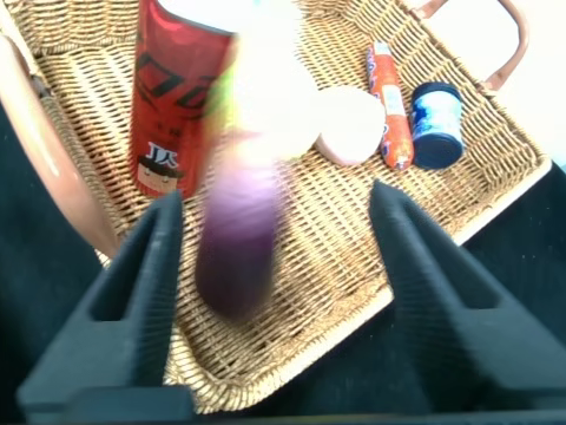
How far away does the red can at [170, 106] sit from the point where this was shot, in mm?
Its depth is about 184 mm.

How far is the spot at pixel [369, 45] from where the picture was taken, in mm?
Around 472 mm.

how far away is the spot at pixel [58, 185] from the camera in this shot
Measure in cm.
Looks like 13.3 cm.

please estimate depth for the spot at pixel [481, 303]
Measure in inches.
3.0 in or so.

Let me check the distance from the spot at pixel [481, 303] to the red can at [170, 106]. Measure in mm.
Just about 159 mm.

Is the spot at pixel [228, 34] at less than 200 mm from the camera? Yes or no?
Yes.

